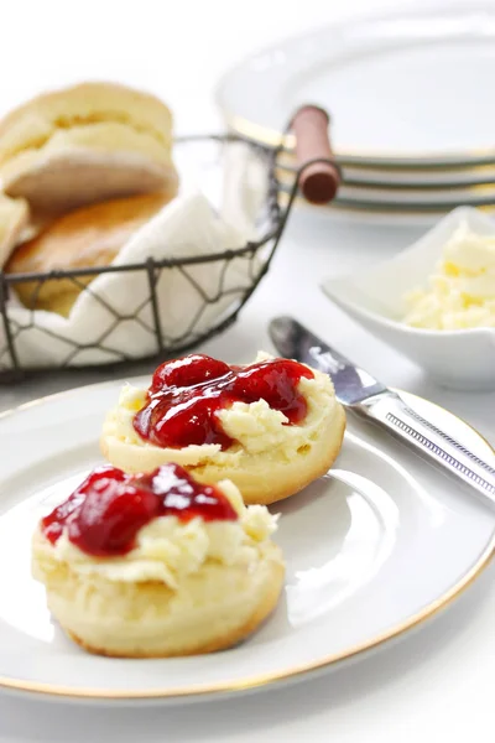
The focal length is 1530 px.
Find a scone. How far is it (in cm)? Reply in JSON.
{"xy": [156, 564], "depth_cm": 39.6}
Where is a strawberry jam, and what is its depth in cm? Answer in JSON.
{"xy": [130, 507], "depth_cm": 40.2}
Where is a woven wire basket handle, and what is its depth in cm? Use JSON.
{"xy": [314, 155], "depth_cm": 58.8}
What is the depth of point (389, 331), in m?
0.555
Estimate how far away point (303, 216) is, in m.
0.758
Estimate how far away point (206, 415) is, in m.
0.466
